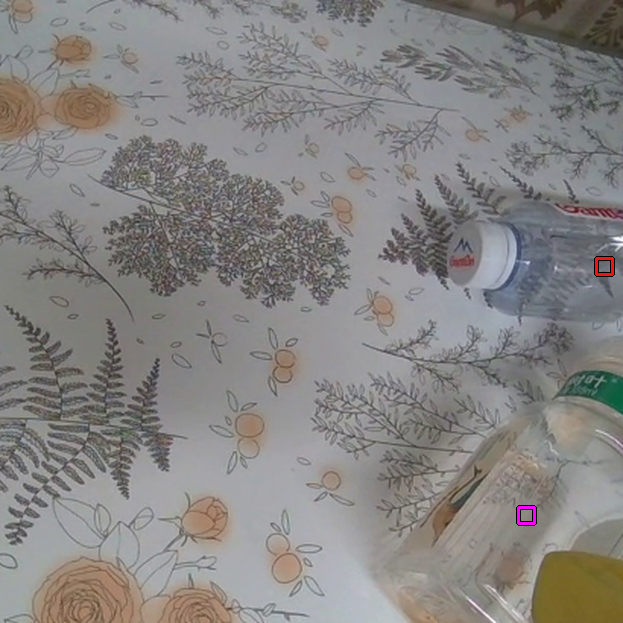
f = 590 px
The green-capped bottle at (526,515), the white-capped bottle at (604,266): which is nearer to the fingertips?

the green-capped bottle

